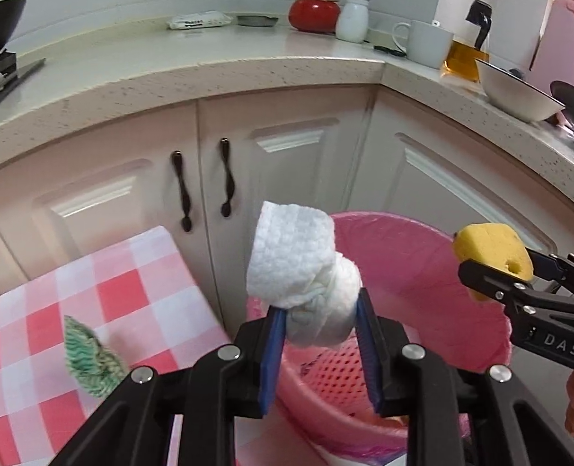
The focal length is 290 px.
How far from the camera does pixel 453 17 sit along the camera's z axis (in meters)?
0.431

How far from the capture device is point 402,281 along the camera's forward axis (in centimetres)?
34.9

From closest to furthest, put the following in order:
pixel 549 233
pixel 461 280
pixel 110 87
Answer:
1. pixel 461 280
2. pixel 110 87
3. pixel 549 233

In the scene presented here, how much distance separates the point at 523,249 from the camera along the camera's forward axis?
0.171 meters

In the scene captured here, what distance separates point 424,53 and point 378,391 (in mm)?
575

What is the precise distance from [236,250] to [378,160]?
29.7 cm

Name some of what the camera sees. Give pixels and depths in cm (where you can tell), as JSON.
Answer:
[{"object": "pink-lined trash bin", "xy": [440, 266], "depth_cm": 30.2}, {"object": "sponge", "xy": [494, 249], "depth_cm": 16.2}, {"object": "crumpled white paper towel", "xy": [295, 266], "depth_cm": 9.1}, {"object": "green-and-white wrapper", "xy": [90, 358], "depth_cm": 16.5}, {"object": "red-and-white checked cloth", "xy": [38, 318]}]

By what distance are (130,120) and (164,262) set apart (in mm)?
164

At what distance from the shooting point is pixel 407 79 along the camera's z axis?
1.149 feet

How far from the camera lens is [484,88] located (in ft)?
0.944

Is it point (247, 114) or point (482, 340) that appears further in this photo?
point (247, 114)

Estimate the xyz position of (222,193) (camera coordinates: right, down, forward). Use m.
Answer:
(-0.093, -0.057, 0.412)

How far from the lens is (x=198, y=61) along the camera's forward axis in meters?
0.248

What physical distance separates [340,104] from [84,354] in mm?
451

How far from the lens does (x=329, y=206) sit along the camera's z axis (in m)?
0.578

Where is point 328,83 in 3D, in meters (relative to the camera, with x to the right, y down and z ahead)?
(0.051, -0.197, 0.346)

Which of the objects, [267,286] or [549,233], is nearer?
[267,286]

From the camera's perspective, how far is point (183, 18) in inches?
21.69
